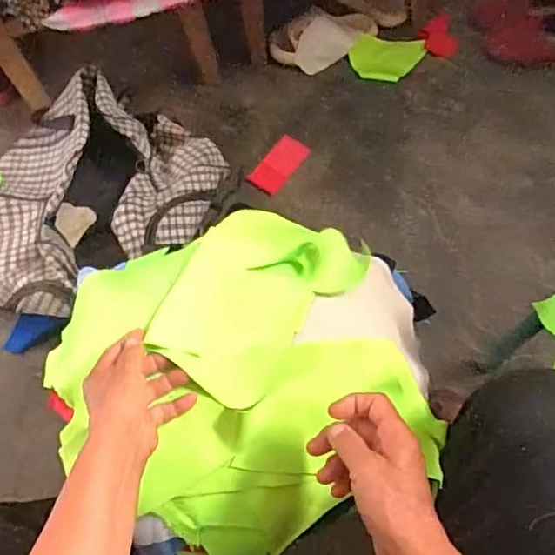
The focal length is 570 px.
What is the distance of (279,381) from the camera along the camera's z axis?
54.7 centimetres

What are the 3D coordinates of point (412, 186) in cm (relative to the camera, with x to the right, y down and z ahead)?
(23.8, -16.0, 101.0)

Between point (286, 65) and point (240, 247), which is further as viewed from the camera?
point (286, 65)

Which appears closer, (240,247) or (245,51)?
(240,247)

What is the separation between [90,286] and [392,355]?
34.1 centimetres

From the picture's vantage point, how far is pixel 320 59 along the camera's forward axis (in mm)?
1205

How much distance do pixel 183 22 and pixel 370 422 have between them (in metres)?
0.94

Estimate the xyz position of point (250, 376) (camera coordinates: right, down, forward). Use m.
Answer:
(-0.025, 0.094, 0.549)

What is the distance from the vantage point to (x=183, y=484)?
53.0 cm

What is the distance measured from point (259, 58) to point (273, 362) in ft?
2.72

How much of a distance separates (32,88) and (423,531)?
111.1 cm

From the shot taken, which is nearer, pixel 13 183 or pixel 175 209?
pixel 175 209

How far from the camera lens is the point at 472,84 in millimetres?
1160

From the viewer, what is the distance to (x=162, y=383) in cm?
55.2

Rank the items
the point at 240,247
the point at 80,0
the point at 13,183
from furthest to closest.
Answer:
the point at 13,183
the point at 80,0
the point at 240,247

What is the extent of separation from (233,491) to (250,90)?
0.88 metres

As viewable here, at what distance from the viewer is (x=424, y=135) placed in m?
1.09

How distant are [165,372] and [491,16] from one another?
101.5 cm

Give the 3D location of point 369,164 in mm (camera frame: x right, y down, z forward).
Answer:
(170, -208, 1060)

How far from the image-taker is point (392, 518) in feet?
1.24

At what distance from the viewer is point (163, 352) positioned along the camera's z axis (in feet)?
1.82

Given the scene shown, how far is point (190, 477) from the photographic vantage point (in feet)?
1.74

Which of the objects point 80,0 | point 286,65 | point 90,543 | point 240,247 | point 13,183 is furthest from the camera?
point 286,65
